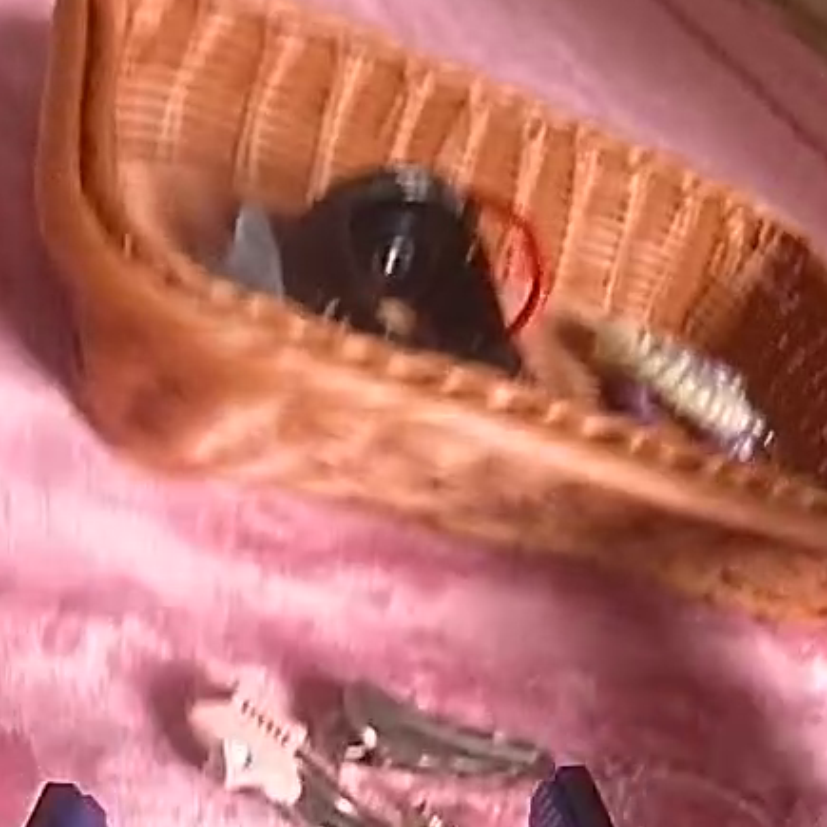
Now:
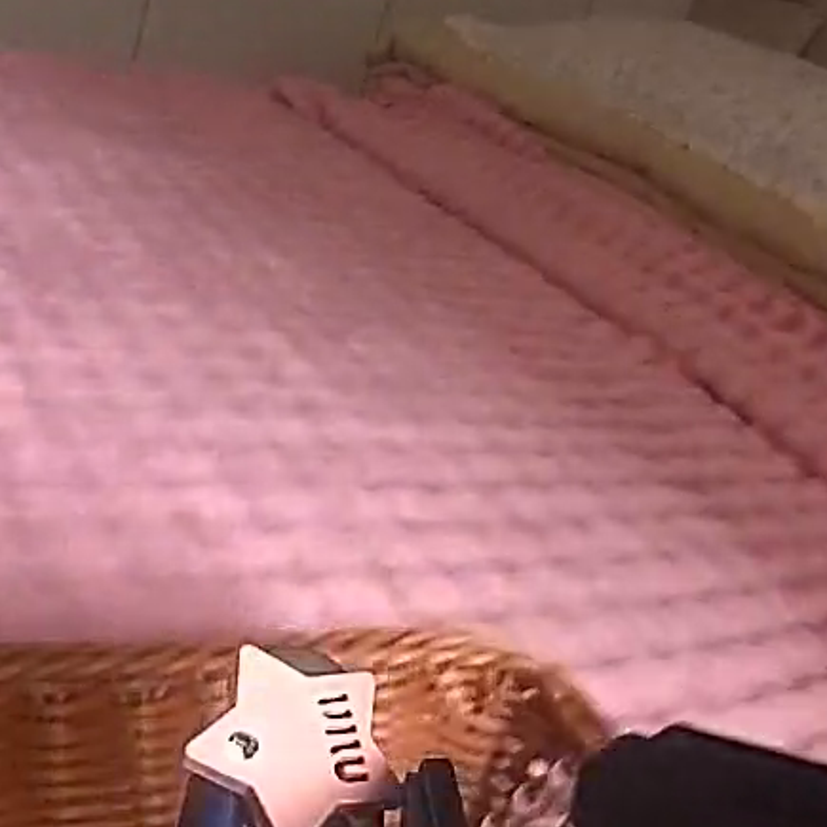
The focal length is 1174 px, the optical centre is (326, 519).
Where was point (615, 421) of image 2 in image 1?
[820, 211]
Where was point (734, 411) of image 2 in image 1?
out of view
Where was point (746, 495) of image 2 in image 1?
out of view
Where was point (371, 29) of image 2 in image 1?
out of view
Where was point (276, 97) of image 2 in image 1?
out of view
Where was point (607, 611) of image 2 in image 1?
hidden
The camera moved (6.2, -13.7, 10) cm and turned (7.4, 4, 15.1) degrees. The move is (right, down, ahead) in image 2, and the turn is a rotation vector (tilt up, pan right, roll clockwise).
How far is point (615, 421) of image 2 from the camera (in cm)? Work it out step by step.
In image 1: (820, 211)
Lens distortion: too large to triangulate
Estimated depth ≈ 71.7 cm
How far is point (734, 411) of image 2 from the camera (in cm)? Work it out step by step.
In image 1: out of view, so can't triangulate
Estimated depth ≈ 80.2 cm
